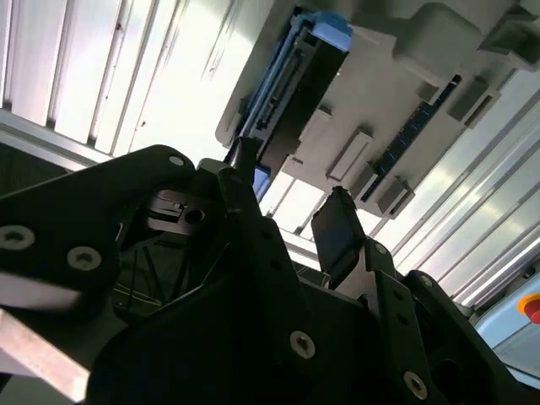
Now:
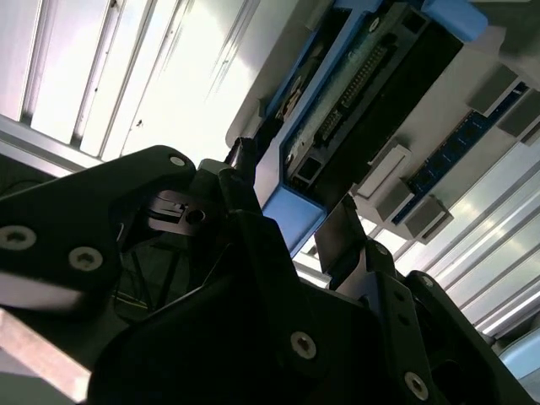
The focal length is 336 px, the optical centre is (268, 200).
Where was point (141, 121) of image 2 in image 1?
[144, 123]
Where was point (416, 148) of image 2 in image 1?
[378, 135]
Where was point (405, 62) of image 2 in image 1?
[311, 65]
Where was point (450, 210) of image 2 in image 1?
[416, 189]
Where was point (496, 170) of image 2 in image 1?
[453, 152]
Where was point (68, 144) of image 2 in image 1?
[85, 144]
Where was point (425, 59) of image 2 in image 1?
[324, 63]
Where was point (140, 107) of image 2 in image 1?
[143, 110]
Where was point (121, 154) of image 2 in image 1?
[128, 152]
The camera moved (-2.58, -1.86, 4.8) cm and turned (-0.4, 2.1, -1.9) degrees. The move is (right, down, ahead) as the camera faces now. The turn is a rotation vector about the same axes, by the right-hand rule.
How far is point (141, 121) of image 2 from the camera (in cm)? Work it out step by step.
Match in image 1: (144, 123)
Lens distortion: small
Without the rotation = (144, 123) rotated by (0.4, -2.1, 1.9) degrees = (132, 115)
Parallax in x = 132 − 141 = -9 px, too small to triangulate
Estimated depth ≈ 26.9 cm
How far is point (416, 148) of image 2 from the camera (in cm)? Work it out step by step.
Match in image 1: (378, 135)
Lens distortion: small
Without the rotation = (378, 135) rotated by (0.4, -2.1, 1.9) degrees = (367, 137)
Parallax in x = 367 − 416 = -49 px
Pixels from centre = 367 − 268 = 99 px
Depth = (focal length × move right − pixels from centre × move ahead) ÷ parallax = (336 × (-2.58) − 99 × 4.8) ÷ (-49) = (-866.88 − 475.2) ÷ (-49) = -1342.08 ÷ (-49) = 27.4 cm
